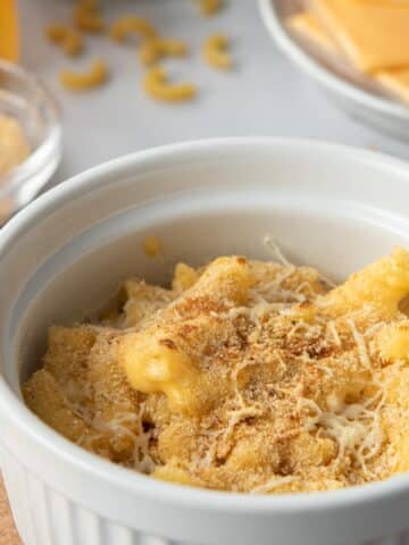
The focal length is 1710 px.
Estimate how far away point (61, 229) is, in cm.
56.9
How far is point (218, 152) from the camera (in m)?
0.587
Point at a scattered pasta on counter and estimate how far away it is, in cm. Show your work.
Pixel: (166, 87)
Opposite edges: (143, 80), (193, 97)
Span in the image = √((193 − 143)² + (97 − 80)²) = 53 px
Actual span ≈ 2.4 cm
Distance from the camera = focal length × actual span ÷ span in the image = 1710 × 2.4 ÷ 53 = 77.4 cm
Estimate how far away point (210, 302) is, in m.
0.559
